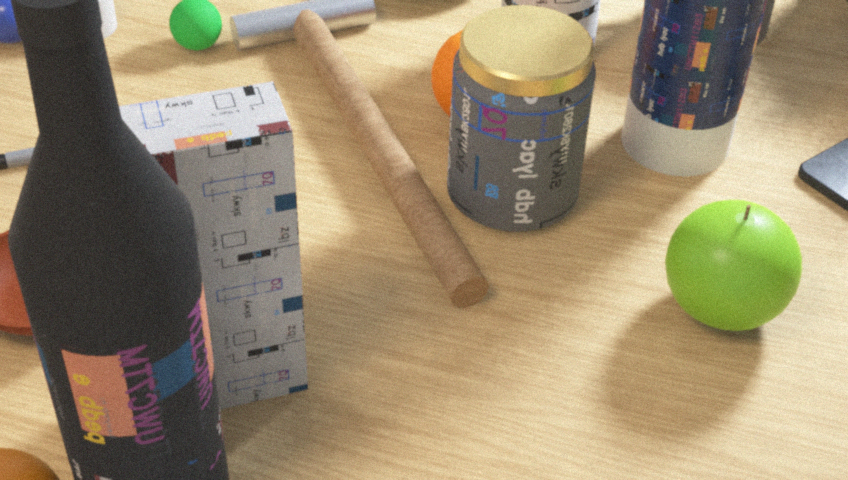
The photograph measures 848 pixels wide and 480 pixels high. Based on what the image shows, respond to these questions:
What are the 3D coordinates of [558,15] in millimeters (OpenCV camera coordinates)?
(84, -139, 756)

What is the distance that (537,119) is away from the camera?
0.722m

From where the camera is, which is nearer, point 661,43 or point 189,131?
point 189,131

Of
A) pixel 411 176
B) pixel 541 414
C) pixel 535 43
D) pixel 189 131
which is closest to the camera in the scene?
pixel 189 131

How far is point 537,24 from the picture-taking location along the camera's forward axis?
0.748 m

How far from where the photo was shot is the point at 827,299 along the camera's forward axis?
0.753 m

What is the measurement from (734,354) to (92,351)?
0.384 metres

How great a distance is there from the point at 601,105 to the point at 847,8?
0.260 metres

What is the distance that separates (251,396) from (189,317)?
16.0 centimetres

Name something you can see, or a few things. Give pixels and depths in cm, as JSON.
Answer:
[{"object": "bottle", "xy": [110, 270], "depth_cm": 48.2}, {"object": "jar", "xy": [519, 117], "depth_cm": 72.1}]

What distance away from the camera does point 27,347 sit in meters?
0.707

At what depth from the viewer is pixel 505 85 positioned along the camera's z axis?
712 mm

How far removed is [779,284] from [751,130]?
21.9 cm

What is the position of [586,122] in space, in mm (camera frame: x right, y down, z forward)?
(101, -73, 755)

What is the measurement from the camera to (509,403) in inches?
26.99

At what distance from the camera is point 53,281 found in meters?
0.483

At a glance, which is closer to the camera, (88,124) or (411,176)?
(88,124)

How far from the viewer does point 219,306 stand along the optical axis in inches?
24.54
